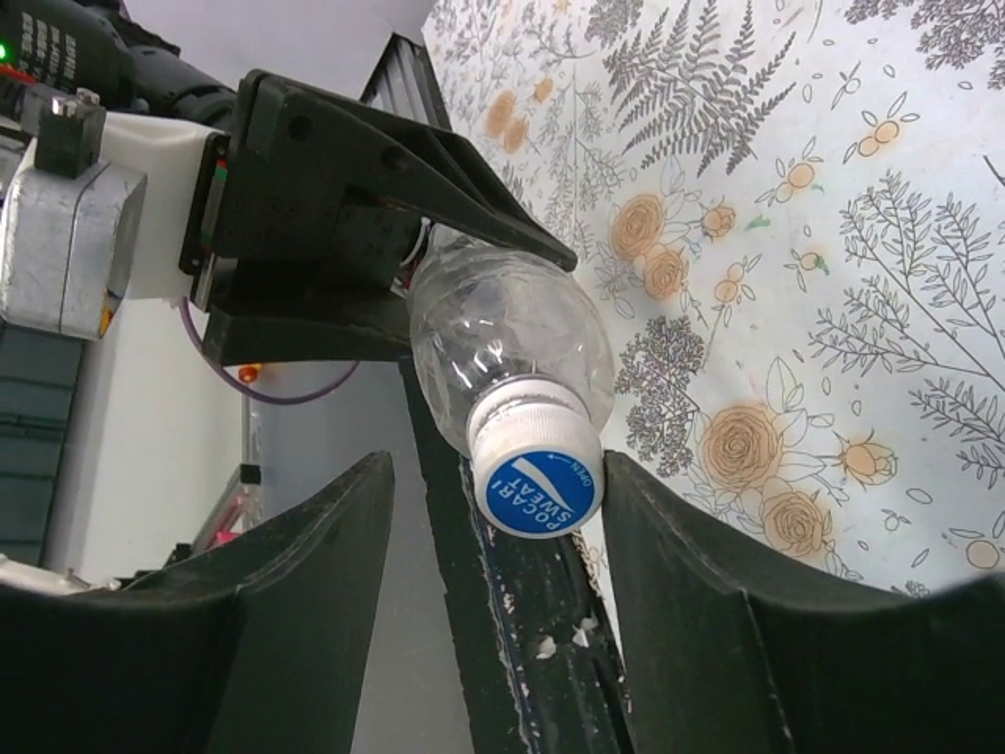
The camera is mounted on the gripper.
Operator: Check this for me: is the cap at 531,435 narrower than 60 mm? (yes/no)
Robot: Yes.
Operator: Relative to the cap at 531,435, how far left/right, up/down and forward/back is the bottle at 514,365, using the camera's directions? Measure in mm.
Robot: 3 mm left / 16 mm up / 30 mm forward.
